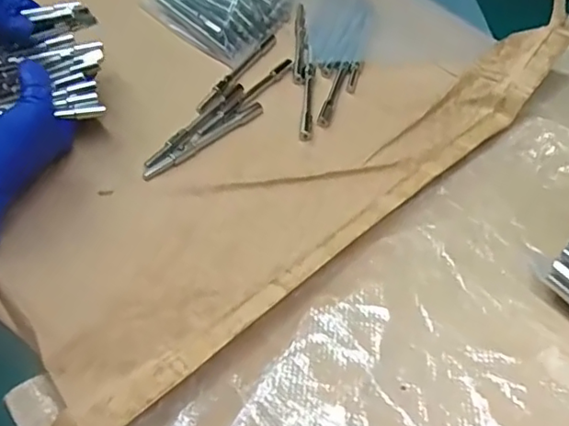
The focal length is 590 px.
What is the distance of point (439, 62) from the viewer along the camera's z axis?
20.50 inches

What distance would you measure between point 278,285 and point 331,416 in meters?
0.08

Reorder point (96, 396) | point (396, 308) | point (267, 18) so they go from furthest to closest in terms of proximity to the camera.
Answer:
point (267, 18)
point (396, 308)
point (96, 396)

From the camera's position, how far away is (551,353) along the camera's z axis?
0.34m

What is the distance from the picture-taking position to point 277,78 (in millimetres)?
513

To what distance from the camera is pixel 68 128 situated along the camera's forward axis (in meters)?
0.46

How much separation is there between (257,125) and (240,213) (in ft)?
0.31

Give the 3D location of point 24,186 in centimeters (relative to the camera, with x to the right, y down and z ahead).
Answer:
(-19.2, -1.9, 43.7)

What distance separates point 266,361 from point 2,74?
328 millimetres

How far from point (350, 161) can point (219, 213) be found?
0.372ft

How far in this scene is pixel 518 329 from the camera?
352 millimetres

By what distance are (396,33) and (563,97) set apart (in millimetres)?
158

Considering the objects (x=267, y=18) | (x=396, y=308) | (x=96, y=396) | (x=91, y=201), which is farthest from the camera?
(x=267, y=18)

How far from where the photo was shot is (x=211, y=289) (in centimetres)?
37.3

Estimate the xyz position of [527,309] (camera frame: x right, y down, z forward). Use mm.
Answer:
(150, 60, 360)

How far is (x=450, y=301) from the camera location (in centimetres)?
36.3

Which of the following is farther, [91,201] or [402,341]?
[91,201]

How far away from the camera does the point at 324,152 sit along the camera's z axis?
46.1 cm

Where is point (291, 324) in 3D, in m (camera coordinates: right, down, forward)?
(0.004, 0.067, 0.355)

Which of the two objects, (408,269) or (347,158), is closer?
(408,269)

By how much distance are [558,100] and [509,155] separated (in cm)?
8.0

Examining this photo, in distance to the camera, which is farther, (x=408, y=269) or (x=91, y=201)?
(x=91, y=201)

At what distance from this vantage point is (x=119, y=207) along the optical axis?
0.43 metres
